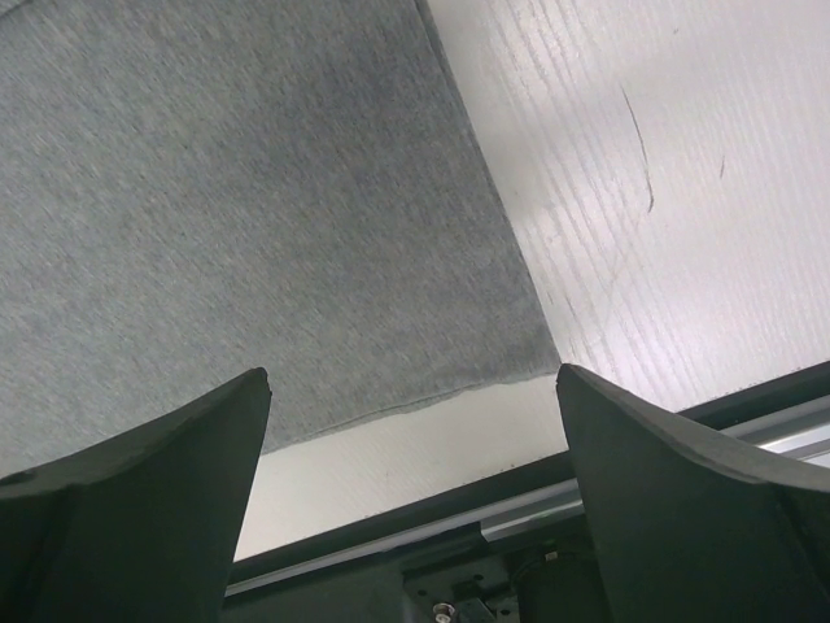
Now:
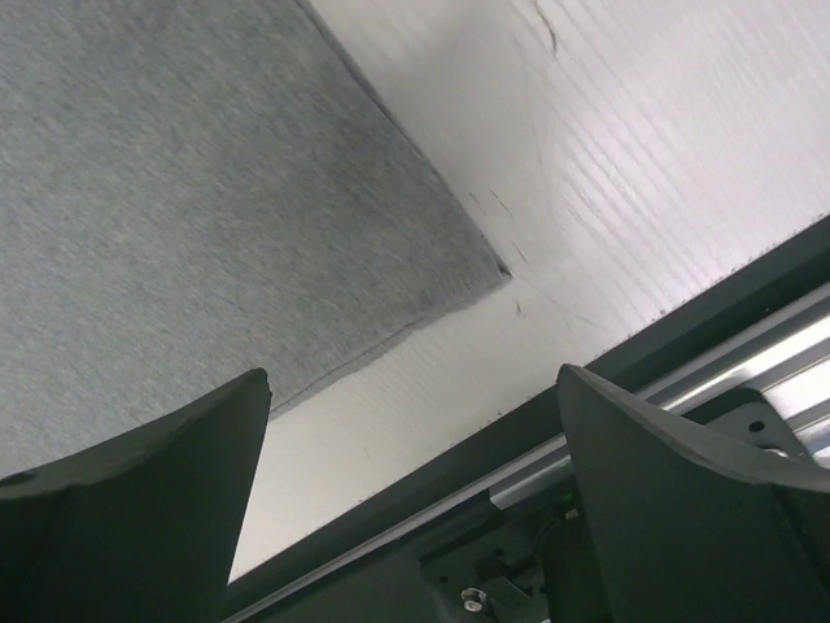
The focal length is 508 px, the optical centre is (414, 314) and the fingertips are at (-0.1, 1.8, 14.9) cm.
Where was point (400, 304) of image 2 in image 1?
[464, 368]
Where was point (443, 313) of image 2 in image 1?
[498, 383]
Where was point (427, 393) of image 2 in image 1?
[459, 440]
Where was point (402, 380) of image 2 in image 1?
[442, 426]
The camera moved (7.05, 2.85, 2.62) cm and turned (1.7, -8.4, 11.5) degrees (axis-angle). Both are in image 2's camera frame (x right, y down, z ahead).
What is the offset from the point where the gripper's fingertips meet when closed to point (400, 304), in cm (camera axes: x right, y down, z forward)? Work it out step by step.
In image 1: (464, 368)
Lens distortion: small
With the camera's turn undone = (464, 368) rotated by (-1.7, 8.4, -11.5) degrees = (552, 366)
Shift in x = 552 - 400 = 152 px
Pixels from centre = 552 - 414 = 138 px
Depth = (focal length * move right - pixels from centre * move ahead) / shift = (508 * 7.05 - 138 * 2.62) / 152 = (3581.4 - 361.56) / 152 = 3219.84 / 152 = 21.2 cm
Right of the camera = (x - centre x) * depth / focal length = (400 - 414) * 21.2 / 508 = -0.6 cm
Down from the camera = (y - centre y) * depth / focal length = (304 - 314) * 21.2 / 508 = -0.4 cm
Offset = (right, down, depth) - fingertips = (-0.6, -0.4, 21.2) - (-0.1, 1.8, 14.9) = (-0.5, -2.2, 6.3) cm
Between the fingers? no
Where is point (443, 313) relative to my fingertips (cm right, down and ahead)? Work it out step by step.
In image 1: (498, 383)
Lens distortion: small
With the camera's turn undone = (498, 383) rotated by (-1.7, 8.4, -11.5) degrees = (591, 375)
Shift in x = 591 - 443 = 148 px
Pixels from centre = 591 - 414 = 177 px
Depth = (focal length * move right - pixels from centre * move ahead) / shift = (508 * 7.05 - 177 * 2.62) / 148 = (3581.4 - 463.74) / 148 = 3117.66 / 148 = 21.1 cm
Right of the camera = (x - centre x) * depth / focal length = (443 - 414) * 21.1 / 508 = 1.2 cm
Down from the camera = (y - centre y) * depth / focal length = (313 - 314) * 21.1 / 508 = 0.0 cm
Offset = (right, down, depth) - fingertips = (1.2, 0.0, 21.1) - (-0.1, 1.8, 14.9) = (1.3, -1.8, 6.2) cm
Between the fingers? no
